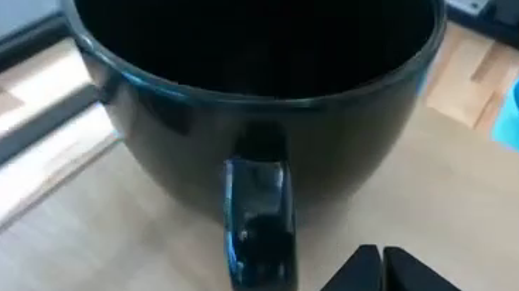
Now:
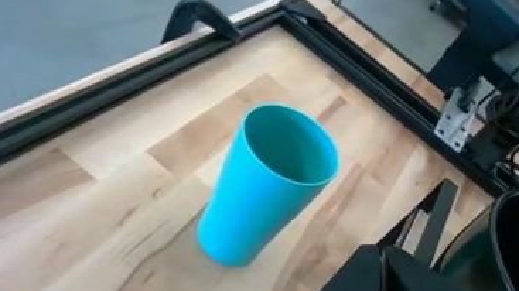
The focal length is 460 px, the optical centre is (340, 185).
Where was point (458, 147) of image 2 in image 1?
[477, 9]
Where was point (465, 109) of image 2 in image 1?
out of view
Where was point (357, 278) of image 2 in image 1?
on the gripper
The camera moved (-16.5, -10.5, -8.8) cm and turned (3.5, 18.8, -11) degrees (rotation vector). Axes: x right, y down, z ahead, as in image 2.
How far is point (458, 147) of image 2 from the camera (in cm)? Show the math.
Same point in image 1: (477, 9)
Lens distortion: small
Without the rotation = (477, 9) rotated by (-3.5, -18.8, 11) degrees = (348, 62)
Shift in x = 348 − 458 = -110 px
Pixels from centre = 348 − 340 = 8 px
Depth = (focal length × move right − pixels from centre × move ahead) / shift = (460 × (-16.5) − 8 × (-8.8)) / (-110) = (-7590 − (-70.4)) / (-110) = -7519.6 / (-110) = 68.4 cm
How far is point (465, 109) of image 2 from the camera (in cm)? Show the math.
Same point in image 1: out of view, so can't triangulate
Estimated depth ≈ 76.8 cm
